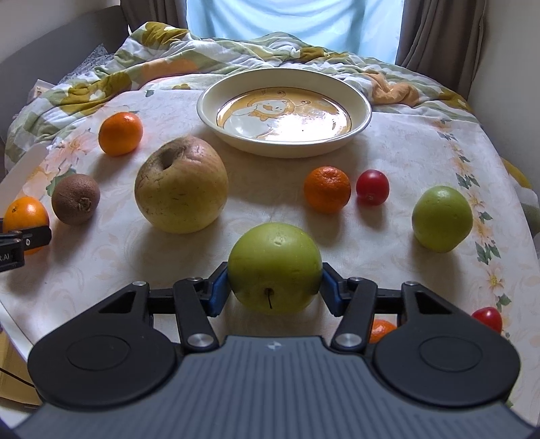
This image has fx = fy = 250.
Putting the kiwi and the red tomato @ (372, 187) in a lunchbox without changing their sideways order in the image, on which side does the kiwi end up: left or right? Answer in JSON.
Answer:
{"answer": "left"}
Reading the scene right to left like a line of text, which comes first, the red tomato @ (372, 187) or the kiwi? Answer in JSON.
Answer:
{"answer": "the red tomato"}
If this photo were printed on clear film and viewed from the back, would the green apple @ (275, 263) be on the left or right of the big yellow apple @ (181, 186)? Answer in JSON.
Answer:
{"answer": "left"}
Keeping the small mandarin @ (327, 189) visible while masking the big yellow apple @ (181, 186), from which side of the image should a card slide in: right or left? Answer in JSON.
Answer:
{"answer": "left"}
